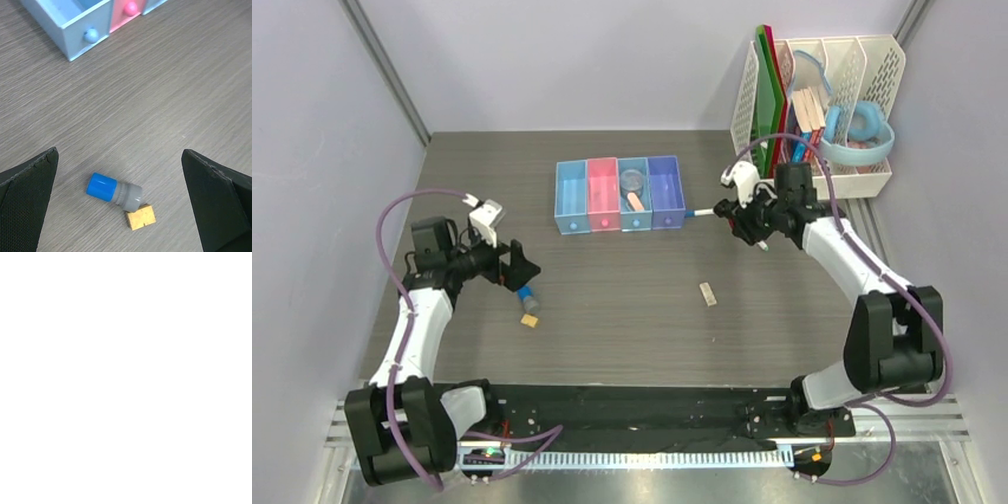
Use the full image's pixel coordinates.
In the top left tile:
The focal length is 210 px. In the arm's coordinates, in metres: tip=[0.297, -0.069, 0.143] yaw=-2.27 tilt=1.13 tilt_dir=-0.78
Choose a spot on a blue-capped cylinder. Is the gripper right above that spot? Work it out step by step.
Blue-capped cylinder: at (114, 190)
Going straight down, the gripper lands at: (105, 164)
Gap right in the image ≈ 0.008 m
Gap up in the image ≈ -0.033 m
Image right, in the arm's axes = (cos(yaw), sin(yaw)) = (cos(-2.27), sin(-2.27)) = (-0.644, -0.765)
Image up, in the arm's axes = (-sin(yaw), cos(yaw)) = (0.765, -0.644)
Move = gap right × image right + gap up × image up = 0.008 × (-0.644, -0.765) + (-0.033) × (0.765, -0.644) = (-0.030, 0.015) m
Target = tip + move = (0.297, -0.069) + (-0.030, 0.015) = (0.267, -0.054) m
Length of the move = √((-0.030)² + 0.015²) = 0.034 m
Lined up (within 0.02 m)? 0.034 ≥ 0.02, so no
